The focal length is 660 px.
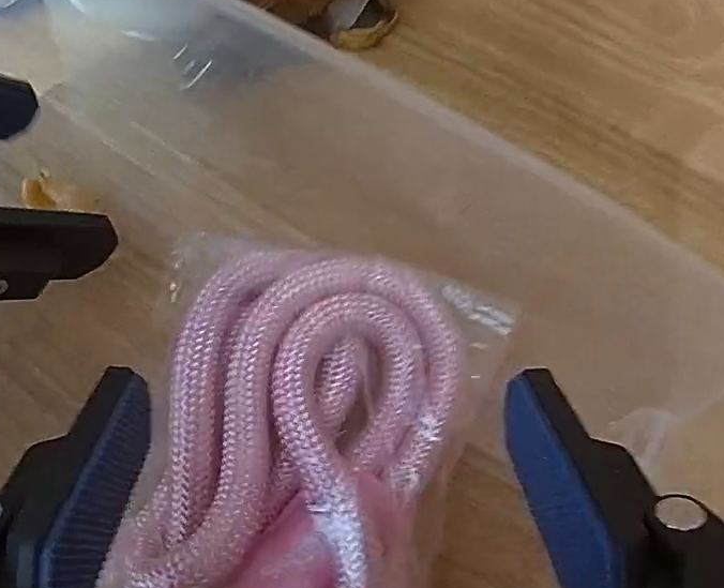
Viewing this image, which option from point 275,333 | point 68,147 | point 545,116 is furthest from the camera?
point 545,116

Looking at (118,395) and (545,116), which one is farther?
(545,116)

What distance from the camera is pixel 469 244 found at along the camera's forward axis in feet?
0.567

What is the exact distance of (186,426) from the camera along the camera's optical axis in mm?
152

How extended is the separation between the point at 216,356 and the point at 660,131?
0.204m

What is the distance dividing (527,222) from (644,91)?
0.132 meters

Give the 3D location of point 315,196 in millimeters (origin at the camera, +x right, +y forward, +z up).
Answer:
(-14, 196, 29)

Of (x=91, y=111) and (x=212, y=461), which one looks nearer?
(x=212, y=461)

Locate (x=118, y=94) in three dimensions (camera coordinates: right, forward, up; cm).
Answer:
(-8.8, 21.9, 7.1)

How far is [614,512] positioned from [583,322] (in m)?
0.100

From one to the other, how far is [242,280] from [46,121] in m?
0.109

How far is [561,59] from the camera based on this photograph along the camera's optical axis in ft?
0.820

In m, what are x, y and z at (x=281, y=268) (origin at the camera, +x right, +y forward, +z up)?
(-0.021, 0.171, 0.007)

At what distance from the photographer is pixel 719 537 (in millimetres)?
70

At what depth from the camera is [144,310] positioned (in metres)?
0.188

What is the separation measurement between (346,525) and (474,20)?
0.205m

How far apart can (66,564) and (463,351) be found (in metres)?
0.118

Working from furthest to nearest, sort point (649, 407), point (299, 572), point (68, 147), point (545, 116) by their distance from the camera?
point (545, 116) → point (68, 147) → point (649, 407) → point (299, 572)

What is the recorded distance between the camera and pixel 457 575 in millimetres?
170

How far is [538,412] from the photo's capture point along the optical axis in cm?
9.9

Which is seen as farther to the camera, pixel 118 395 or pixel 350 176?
pixel 350 176

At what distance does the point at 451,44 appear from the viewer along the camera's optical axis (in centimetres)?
26.5

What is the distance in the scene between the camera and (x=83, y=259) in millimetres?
143
